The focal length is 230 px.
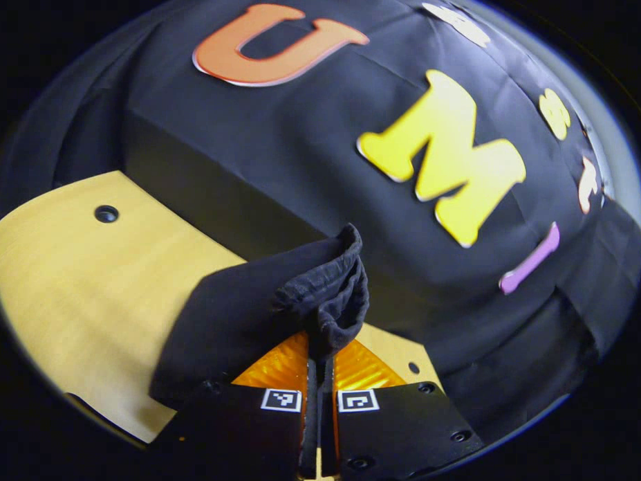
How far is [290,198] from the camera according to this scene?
37.0 cm

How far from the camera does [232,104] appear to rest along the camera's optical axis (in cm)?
29.3

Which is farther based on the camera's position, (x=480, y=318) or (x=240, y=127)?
(x=480, y=318)

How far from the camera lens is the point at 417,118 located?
0.980 feet

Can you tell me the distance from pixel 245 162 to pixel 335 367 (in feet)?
1.182

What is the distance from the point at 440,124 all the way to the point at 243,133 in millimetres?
345

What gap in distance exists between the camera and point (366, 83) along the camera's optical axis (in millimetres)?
277

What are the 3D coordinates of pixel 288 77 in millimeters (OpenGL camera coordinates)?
(-56, 315, -276)

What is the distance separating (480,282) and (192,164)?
721mm

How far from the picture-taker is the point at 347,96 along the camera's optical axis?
291 mm

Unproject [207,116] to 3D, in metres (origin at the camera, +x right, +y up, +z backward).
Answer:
(-0.203, 0.250, -0.298)

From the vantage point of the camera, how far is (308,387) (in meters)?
0.077

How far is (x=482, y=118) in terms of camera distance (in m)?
0.278

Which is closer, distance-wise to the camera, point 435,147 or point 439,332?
point 435,147

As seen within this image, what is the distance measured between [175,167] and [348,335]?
1.424 ft

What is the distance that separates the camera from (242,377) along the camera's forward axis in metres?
0.080

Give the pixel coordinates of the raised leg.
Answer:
[231, 313]

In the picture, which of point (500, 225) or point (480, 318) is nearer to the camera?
point (500, 225)
